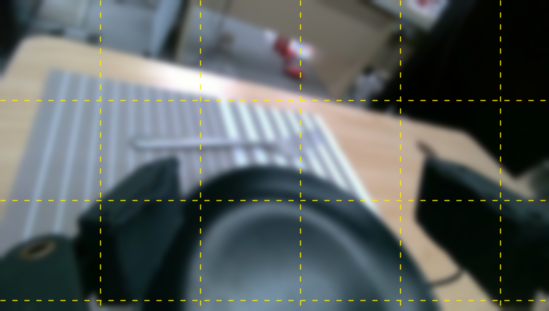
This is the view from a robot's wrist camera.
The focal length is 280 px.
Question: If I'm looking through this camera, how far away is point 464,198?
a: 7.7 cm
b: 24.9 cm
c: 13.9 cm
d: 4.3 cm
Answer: a

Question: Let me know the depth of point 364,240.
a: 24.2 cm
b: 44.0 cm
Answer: a

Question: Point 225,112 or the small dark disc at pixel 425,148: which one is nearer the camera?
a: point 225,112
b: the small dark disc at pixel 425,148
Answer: a

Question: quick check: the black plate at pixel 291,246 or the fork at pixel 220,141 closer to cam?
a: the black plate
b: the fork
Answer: a

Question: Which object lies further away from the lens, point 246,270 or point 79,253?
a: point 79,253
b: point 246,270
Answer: b

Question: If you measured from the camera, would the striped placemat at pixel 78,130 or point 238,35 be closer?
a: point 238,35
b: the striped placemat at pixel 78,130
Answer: b

